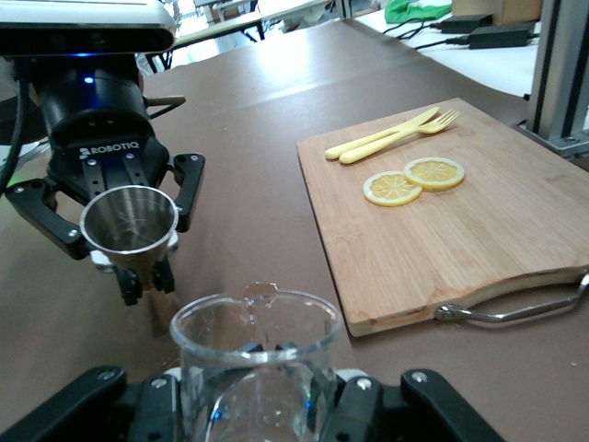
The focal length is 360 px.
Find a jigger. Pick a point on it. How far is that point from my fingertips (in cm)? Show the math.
Where the fingertips would meet: pixel (273, 352), depth ≈ 16.4 cm
Jigger: pixel (127, 223), depth ≈ 21.4 cm
Forward = object depth - fingertip depth = 21.4 - 16.4 = 5.0 cm
Right of the fingertips ≈ -9.1 cm
Down from the fingertips ≈ -5.9 cm
Total distance = √(forward² + right² + down²) = √(5.0² + (-9.1)² + (-5.9)²) = 11.9 cm
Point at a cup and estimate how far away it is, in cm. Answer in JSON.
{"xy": [259, 381], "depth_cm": 9.6}
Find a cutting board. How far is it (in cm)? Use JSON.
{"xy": [481, 239], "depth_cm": 27.6}
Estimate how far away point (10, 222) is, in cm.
57.4
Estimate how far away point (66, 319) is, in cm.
34.8
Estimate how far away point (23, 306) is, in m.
0.383
